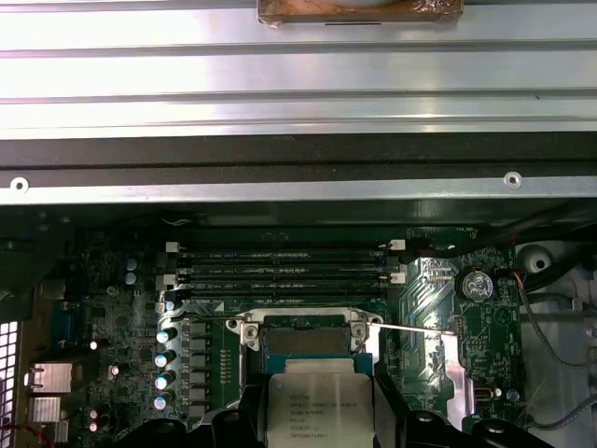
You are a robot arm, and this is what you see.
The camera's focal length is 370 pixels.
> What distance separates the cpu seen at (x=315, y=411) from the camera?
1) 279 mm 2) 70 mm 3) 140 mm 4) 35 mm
3
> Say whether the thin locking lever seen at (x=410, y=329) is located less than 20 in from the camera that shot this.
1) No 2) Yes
2
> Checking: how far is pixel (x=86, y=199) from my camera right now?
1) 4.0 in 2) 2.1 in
1
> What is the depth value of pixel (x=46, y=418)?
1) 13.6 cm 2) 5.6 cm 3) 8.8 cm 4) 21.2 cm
4
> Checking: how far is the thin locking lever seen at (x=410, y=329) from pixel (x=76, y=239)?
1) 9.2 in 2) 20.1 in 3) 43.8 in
1
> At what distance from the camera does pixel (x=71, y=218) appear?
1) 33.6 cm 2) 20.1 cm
2
